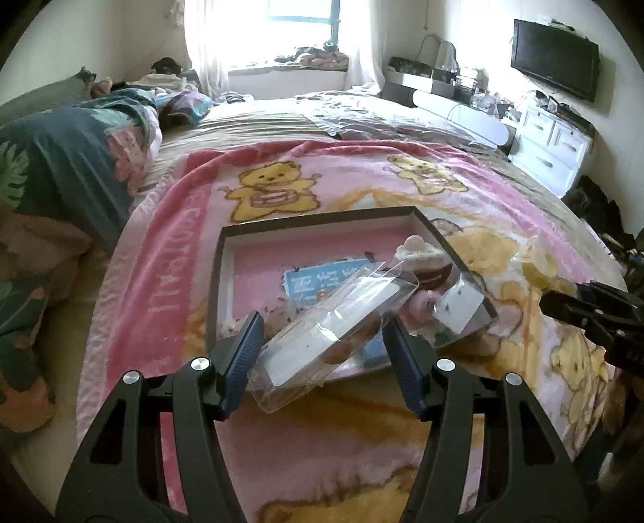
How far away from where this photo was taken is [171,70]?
1.53 meters

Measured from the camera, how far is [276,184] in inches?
18.85

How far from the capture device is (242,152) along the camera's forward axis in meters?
0.55

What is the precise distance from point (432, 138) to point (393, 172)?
0.42m

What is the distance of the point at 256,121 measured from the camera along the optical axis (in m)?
0.90

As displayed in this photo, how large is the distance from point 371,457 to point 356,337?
156 millimetres

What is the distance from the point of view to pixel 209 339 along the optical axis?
0.21m

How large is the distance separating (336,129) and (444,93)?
5.927 ft

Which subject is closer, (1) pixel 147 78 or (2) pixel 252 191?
(2) pixel 252 191

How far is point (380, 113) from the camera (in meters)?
1.05

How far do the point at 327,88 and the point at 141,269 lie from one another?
9.160 feet

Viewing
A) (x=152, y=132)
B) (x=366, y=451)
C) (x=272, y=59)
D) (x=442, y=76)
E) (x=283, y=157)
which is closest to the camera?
(x=366, y=451)

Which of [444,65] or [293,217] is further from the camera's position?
[444,65]

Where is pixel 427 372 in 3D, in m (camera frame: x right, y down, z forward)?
(0.036, 0.039, 0.072)

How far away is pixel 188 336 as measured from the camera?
0.24 metres

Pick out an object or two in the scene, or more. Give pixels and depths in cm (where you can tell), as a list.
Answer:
- clear plastic box [334, 334]
- shallow dark-rimmed tray [226, 258]: 31.5 cm
- pink bear-print blanket [169, 258]: 32.6 cm

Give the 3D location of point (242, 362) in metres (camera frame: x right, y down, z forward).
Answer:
(-0.031, 0.041, 0.087)

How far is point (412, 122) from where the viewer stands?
98.5cm
